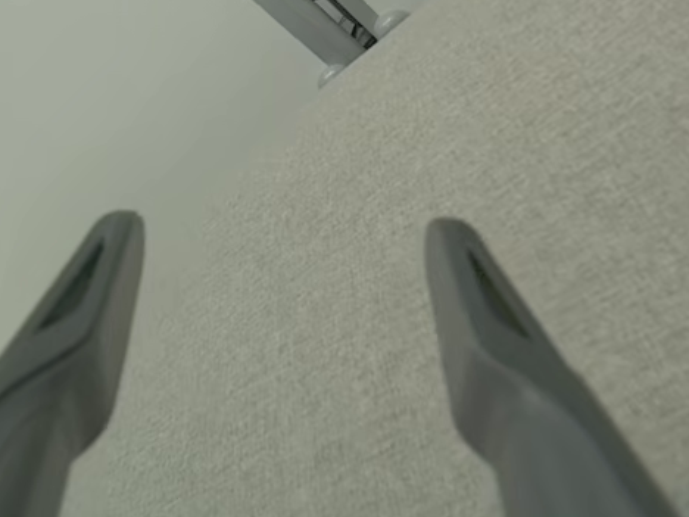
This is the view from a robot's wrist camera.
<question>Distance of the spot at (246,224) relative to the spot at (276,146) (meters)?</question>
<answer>Around 0.06 m</answer>
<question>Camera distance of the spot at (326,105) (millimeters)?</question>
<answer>Around 379 mm</answer>
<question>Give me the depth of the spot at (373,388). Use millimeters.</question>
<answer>Around 228 mm</answer>
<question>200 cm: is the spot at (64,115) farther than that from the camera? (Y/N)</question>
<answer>N</answer>
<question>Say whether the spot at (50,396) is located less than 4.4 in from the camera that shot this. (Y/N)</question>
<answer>Y</answer>
